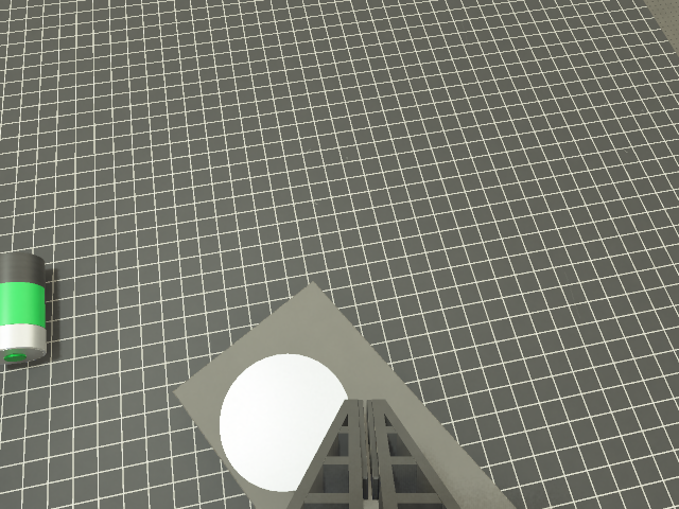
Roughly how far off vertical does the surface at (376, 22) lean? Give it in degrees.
90
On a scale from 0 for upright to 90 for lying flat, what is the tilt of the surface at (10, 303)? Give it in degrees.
71
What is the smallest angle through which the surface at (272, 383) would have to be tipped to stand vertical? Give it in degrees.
90
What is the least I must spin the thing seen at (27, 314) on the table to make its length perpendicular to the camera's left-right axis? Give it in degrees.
16
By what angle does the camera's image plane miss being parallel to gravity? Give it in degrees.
66
